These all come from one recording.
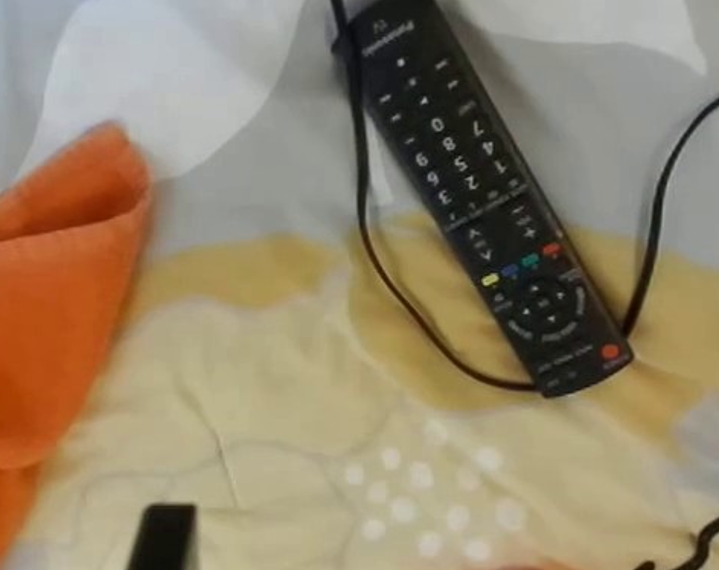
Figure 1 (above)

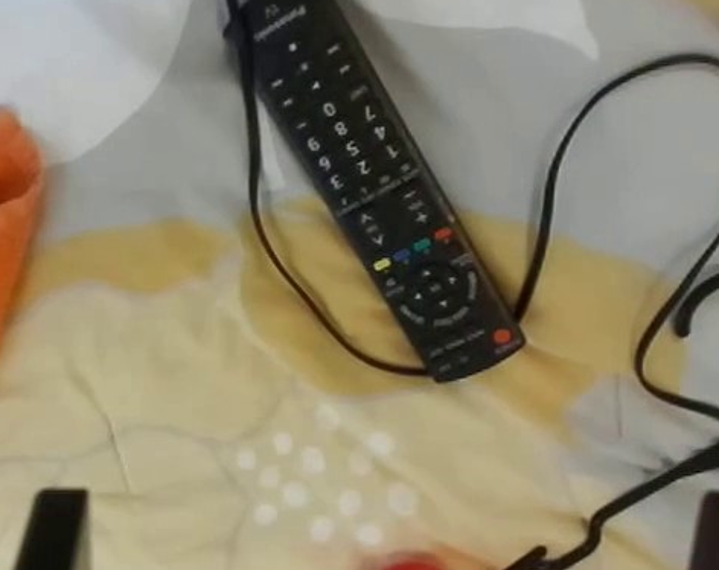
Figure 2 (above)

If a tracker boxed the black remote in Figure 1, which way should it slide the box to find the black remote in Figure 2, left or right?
Left

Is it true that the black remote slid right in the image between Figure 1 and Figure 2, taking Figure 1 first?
No

